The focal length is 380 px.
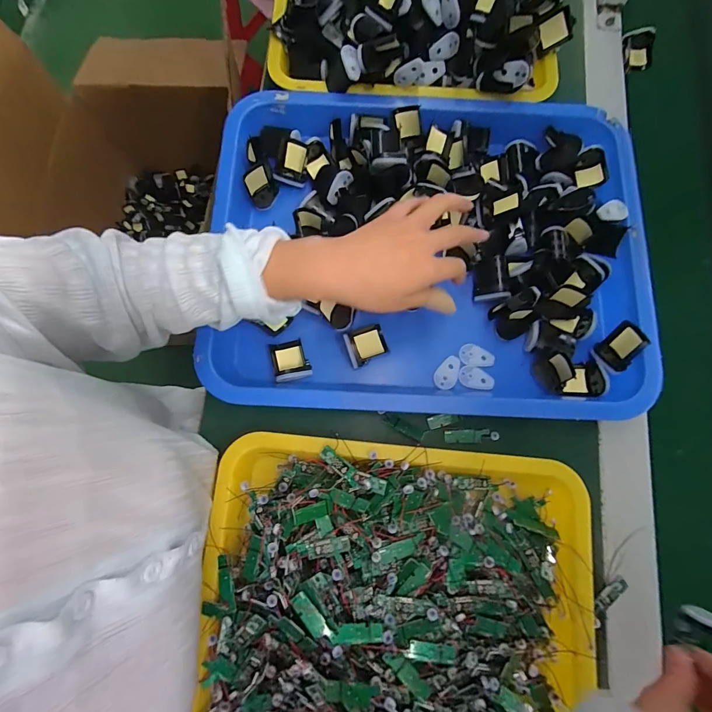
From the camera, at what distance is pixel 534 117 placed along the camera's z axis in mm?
406

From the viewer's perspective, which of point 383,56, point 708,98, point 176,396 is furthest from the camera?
point 708,98

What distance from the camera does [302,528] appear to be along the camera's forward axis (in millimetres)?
321

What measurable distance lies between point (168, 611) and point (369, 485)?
162mm

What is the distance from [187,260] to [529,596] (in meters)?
0.398

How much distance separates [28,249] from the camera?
0.242 m

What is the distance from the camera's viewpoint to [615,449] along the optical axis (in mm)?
368

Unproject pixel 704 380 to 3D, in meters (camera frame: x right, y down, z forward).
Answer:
(0.620, 0.043, 0.670)

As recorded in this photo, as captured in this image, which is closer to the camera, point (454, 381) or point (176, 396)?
point (454, 381)

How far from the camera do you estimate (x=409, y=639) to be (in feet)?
0.976

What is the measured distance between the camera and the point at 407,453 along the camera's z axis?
1.116ft

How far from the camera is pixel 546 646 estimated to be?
328 millimetres

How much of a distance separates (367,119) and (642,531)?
496mm

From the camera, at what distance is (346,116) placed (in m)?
0.418

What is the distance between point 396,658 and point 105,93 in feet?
4.035

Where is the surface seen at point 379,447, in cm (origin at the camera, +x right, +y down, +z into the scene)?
(2.1, 8.3, 34.2)

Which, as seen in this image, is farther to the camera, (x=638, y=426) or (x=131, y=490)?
(x=638, y=426)

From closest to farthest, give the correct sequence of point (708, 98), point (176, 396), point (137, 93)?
1. point (176, 396)
2. point (708, 98)
3. point (137, 93)

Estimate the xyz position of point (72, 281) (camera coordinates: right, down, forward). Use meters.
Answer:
(-0.189, -0.050, 0.251)

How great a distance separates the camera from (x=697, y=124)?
0.576m

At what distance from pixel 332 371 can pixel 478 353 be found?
5.96 inches

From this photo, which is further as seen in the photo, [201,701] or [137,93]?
[137,93]

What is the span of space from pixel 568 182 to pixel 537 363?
0.684 ft
